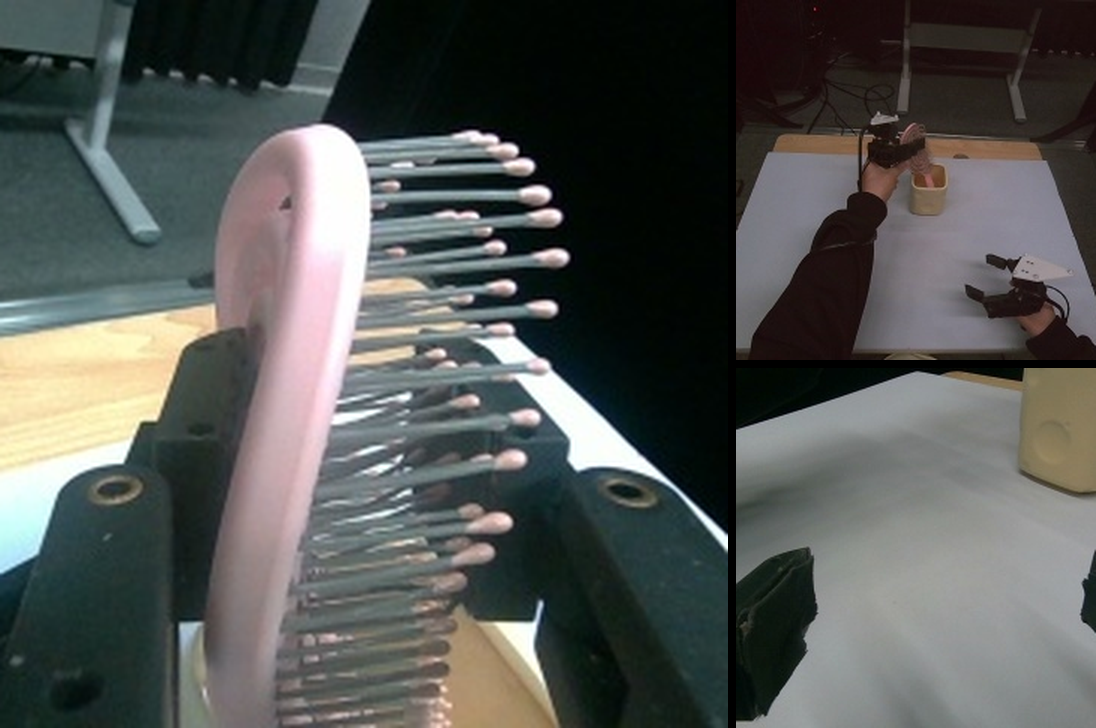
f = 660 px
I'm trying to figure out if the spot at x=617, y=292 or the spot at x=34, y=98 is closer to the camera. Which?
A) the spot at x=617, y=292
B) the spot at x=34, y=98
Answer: A) the spot at x=617, y=292
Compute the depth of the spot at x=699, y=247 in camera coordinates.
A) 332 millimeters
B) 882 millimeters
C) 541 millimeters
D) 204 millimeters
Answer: B) 882 millimeters
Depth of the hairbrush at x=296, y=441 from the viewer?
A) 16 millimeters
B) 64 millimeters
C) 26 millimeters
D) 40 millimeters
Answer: B) 64 millimeters
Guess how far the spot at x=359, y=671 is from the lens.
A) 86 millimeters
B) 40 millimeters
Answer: A) 86 millimeters
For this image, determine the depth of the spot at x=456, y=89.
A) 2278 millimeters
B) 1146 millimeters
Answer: B) 1146 millimeters
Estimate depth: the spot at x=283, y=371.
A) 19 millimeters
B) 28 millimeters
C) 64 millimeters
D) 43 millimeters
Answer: C) 64 millimeters
